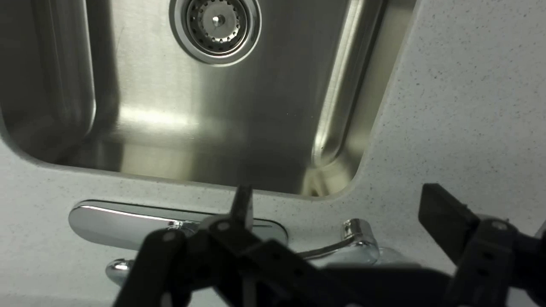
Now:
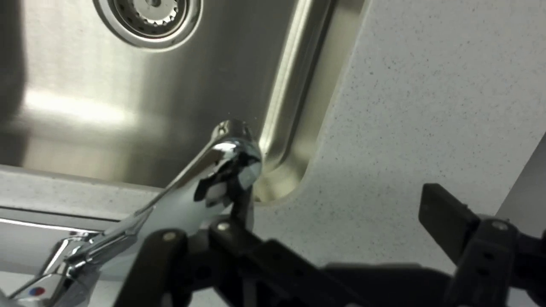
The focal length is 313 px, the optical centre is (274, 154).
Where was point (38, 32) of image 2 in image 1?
[132, 60]
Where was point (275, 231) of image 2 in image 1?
[331, 221]
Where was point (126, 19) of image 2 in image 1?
[198, 41]
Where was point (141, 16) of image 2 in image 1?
[210, 36]
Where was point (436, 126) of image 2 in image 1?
[486, 126]
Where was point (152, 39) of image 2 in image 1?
[220, 56]
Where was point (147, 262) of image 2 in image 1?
on the gripper
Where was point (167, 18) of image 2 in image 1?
[231, 35]
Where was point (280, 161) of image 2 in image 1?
[335, 156]
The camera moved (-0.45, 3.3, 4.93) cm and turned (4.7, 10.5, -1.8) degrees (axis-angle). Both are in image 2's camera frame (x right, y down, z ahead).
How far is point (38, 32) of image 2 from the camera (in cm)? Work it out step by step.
Same point in image 1: (132, 60)
Lens distortion: small
Corrected for the turn = (132, 60) rotated by (-4.7, -10.5, 1.8) degrees = (63, 73)
Disparity in y = 73 - 32 = 41 px
Pixels from centre = 73 - 154 = -81 px
Depth = (focal length * move down - pixels from centre * move ahead) / disparity = (313 * 3.3 - (-81) * 4.93) / 41 = (1032.9 - (-399.33)) / 41 = 1432.23 / 41 = 34.9 cm
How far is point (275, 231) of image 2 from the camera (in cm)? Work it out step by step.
Same point in image 1: (331, 221)
Lens distortion: small
Corrected for the turn = (331, 221) rotated by (-4.7, -10.5, 1.8) degrees = (271, 248)
Disparity in y = 248 - 231 = 17 px
Pixels from centre = 248 - 154 = 94 px
Depth = (focal length * move down - pixels from centre * move ahead) / disparity = (313 * 3.3 - 94 * 4.93) / 17 = (1032.9 - 463.42) / 17 = 569.48 / 17 = 33.5 cm
